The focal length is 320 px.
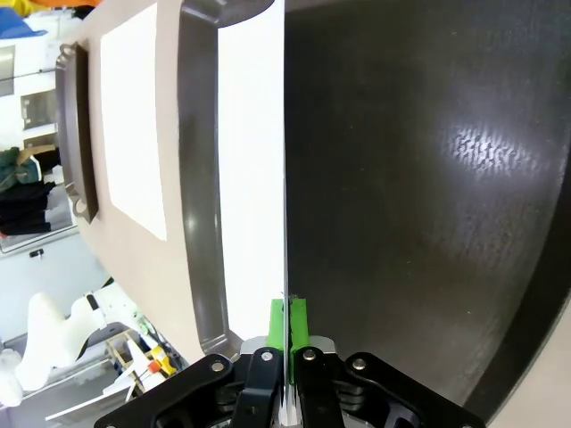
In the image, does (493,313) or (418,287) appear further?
(418,287)

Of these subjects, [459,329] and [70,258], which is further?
[70,258]

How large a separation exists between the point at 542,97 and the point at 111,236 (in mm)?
687

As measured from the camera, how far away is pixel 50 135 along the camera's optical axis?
316.4 centimetres

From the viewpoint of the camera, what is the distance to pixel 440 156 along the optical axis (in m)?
0.145

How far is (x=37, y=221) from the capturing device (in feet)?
10.145

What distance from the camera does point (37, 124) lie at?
2984 millimetres

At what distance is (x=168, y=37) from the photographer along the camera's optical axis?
28.1cm

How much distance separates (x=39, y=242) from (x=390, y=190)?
4.603 m

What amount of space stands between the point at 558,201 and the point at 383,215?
0.320ft

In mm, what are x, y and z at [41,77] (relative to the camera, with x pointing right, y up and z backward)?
(-2967, 1762, -2783)

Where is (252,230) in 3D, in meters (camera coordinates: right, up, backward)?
(-0.028, -0.007, -0.262)

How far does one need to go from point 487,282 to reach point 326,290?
11.2 cm

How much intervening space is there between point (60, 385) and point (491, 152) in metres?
4.434

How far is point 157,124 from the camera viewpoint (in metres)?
0.335

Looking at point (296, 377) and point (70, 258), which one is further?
point (70, 258)

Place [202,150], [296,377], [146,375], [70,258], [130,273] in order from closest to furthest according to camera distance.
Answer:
[296,377], [202,150], [130,273], [146,375], [70,258]

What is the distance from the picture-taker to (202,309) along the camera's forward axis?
0.327 metres

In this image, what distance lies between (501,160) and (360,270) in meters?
0.109

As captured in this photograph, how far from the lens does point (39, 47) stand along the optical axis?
8.418 feet

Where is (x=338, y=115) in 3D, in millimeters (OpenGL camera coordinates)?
(30, 62, -179)

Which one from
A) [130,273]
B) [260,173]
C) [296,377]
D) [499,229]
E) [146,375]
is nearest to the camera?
[296,377]

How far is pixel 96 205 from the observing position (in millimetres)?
607
